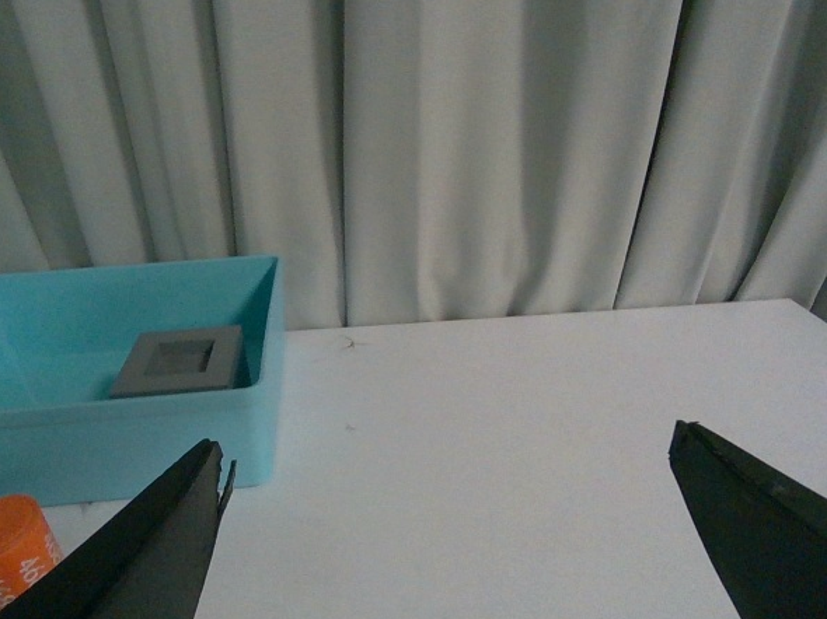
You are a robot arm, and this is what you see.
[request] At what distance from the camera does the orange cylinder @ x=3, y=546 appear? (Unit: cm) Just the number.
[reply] 30.2
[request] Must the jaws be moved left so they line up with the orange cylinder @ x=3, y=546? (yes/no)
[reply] Yes
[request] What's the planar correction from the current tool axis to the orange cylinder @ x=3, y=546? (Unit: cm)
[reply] left 21.3, down 18.9
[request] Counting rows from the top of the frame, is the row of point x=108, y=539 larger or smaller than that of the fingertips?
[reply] Larger
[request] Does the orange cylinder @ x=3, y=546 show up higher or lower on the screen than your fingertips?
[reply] Lower
